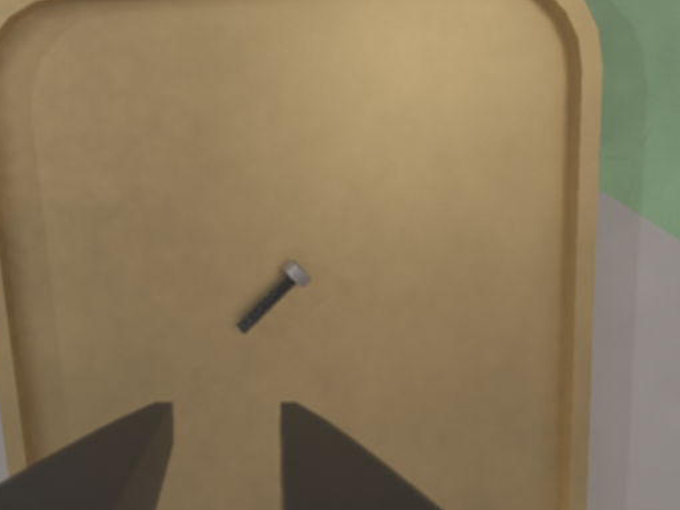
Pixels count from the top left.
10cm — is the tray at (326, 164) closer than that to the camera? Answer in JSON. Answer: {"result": false}
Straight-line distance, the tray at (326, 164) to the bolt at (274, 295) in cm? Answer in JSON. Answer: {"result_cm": 5.5}
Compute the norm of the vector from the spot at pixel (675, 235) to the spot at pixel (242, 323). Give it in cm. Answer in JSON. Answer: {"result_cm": 18.3}
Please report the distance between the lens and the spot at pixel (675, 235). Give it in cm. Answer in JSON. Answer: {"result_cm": 27.9}
